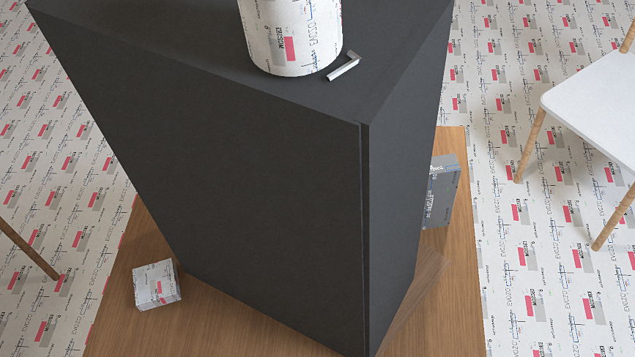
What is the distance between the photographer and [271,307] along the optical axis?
3.052ft

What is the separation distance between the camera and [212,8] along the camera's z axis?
536 mm

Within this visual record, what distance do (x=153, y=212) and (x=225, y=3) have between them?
43.4 centimetres

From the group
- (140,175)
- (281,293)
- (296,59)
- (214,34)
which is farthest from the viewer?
(281,293)

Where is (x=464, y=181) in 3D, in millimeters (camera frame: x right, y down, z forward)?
(302, 7, 1122)

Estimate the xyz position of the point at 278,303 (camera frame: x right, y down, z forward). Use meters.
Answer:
(-0.064, 0.206, 0.893)

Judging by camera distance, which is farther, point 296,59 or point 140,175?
point 140,175

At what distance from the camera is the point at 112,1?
1.826 feet

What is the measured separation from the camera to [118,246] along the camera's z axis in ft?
7.039

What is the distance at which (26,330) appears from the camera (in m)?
1.965

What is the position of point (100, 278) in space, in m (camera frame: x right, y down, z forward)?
(-0.823, 0.380, 2.068)

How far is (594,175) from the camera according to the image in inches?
85.56

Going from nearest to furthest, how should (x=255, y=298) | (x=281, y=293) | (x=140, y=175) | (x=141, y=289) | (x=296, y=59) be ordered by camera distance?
(x=296, y=59), (x=140, y=175), (x=281, y=293), (x=255, y=298), (x=141, y=289)

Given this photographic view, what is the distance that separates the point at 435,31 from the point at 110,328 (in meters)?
0.799

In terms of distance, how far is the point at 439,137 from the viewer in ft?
3.929

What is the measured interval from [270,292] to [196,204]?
0.215m

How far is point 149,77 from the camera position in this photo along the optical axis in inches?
21.43

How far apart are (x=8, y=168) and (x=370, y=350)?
2173mm

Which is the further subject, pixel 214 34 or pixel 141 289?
pixel 141 289

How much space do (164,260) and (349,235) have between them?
56.5cm

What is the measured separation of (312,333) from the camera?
36.37 inches

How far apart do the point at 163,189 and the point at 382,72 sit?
0.416m

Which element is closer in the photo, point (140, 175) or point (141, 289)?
point (140, 175)
